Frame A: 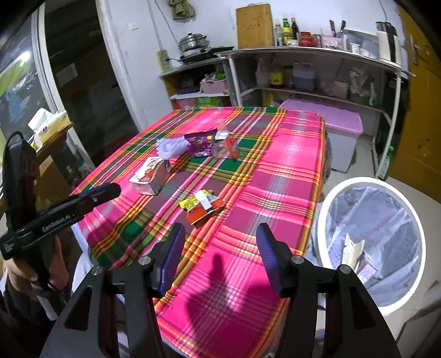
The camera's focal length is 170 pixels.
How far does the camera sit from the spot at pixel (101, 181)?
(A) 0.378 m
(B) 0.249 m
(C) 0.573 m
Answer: (A)
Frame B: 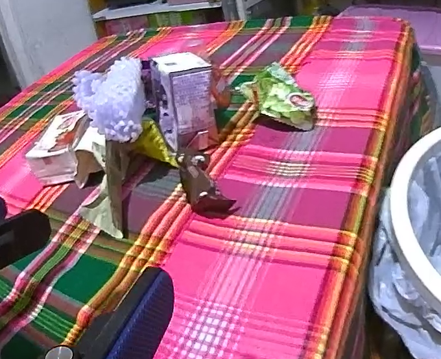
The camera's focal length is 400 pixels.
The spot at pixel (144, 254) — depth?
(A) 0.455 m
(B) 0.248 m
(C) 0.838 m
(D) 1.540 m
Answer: (B)
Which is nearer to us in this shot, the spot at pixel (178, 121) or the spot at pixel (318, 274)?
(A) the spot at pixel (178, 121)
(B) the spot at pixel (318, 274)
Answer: (B)
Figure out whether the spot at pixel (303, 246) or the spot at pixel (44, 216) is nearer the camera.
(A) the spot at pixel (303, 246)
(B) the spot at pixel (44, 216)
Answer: (B)
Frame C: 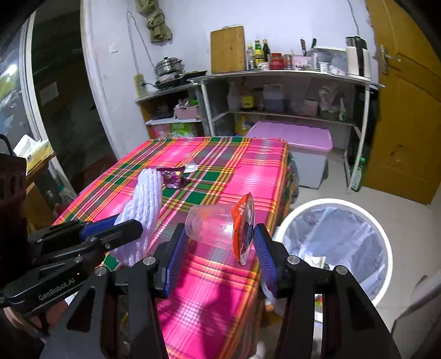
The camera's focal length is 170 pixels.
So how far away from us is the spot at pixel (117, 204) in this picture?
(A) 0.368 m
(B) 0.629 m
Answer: (A)
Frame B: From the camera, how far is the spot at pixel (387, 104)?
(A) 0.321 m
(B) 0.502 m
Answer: (A)
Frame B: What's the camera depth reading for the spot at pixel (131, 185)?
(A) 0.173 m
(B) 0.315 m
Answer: (B)
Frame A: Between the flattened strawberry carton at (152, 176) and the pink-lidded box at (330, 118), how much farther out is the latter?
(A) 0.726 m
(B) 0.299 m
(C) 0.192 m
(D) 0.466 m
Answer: (D)
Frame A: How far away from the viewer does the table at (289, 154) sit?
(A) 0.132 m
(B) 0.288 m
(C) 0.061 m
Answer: (B)
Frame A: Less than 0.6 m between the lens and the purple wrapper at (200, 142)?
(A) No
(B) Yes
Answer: (B)
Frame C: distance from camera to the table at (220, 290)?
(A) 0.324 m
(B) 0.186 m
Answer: (B)
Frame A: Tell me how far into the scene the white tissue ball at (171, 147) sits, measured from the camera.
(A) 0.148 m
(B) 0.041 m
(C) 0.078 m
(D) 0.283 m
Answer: (D)
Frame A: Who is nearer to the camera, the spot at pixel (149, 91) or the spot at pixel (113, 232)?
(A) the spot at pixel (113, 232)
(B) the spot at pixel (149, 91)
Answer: (A)
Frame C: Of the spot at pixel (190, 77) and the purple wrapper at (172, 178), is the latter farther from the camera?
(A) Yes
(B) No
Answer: (B)
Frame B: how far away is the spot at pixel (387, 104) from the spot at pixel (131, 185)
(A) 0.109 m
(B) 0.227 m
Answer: (B)
